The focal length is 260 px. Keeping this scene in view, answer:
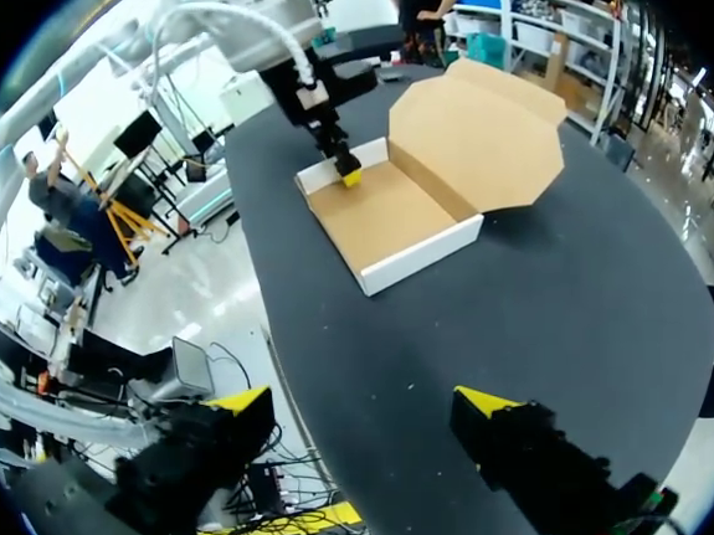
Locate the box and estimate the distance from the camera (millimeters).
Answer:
(397,215), 315 millimeters

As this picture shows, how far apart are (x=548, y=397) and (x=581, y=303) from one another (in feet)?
0.376

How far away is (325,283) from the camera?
0.285 m

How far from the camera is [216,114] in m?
2.326

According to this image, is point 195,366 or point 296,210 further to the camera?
point 195,366

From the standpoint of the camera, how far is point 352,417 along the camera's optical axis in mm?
204

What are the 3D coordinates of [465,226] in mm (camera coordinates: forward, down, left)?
(243, -42, -107)

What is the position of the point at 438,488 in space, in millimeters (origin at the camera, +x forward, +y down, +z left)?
(153, 185, -70)

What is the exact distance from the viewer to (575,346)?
18.6cm

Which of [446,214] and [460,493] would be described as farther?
[446,214]

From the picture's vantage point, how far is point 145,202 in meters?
1.725

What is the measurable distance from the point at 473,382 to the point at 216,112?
332.8cm

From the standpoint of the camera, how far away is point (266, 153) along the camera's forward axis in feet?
1.615

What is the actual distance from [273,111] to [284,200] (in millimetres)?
477

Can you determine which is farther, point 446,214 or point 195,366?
point 195,366

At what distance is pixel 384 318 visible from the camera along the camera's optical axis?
250 millimetres

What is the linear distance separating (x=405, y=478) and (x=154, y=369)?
1041mm

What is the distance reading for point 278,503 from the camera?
61.6cm
